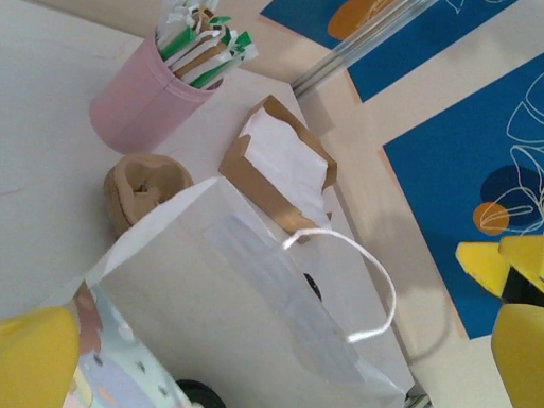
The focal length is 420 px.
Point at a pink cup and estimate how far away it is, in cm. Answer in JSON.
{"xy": [145, 102], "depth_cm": 49.0}
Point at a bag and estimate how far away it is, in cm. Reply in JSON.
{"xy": [216, 296], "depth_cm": 32.7}
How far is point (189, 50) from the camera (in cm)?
43.4
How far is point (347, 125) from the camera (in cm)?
97.0
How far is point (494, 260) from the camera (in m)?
0.43
